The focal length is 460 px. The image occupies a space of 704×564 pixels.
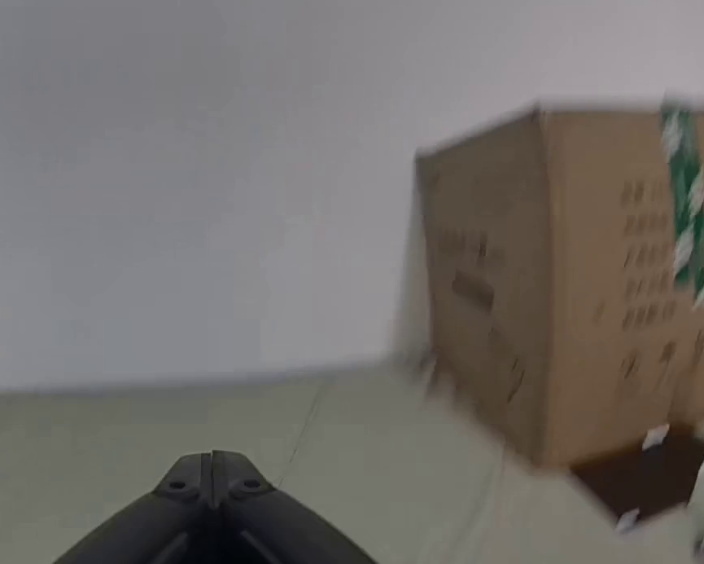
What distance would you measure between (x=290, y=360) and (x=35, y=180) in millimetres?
849

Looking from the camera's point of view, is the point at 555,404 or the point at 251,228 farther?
the point at 251,228

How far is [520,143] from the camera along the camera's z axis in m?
0.62

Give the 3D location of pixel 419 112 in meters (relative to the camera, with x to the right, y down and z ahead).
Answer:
(0.188, -0.418, 1.133)

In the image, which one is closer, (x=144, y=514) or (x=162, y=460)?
(x=144, y=514)

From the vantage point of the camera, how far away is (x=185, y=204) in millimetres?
1086

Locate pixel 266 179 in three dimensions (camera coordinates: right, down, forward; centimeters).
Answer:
(-20.4, -25.2, 110.8)

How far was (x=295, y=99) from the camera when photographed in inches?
42.77

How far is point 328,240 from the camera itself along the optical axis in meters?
1.15

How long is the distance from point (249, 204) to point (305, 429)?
567 millimetres

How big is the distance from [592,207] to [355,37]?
775 millimetres

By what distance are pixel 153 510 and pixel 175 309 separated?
3.680 feet

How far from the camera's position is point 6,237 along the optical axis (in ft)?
3.33

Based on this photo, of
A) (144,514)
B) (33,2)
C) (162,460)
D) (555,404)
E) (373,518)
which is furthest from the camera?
(33,2)

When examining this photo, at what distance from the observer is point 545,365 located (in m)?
0.63

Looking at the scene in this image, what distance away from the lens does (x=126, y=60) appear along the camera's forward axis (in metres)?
1.00

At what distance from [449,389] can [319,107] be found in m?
0.72

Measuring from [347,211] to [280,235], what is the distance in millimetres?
179

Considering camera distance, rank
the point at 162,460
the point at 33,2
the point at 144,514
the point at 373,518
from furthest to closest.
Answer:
the point at 33,2, the point at 162,460, the point at 373,518, the point at 144,514

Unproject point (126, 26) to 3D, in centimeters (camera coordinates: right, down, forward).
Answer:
(-54.8, -68.0, 98.3)

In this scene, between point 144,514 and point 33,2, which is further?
point 33,2

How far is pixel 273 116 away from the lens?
1085mm

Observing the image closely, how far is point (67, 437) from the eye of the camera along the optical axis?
0.79m
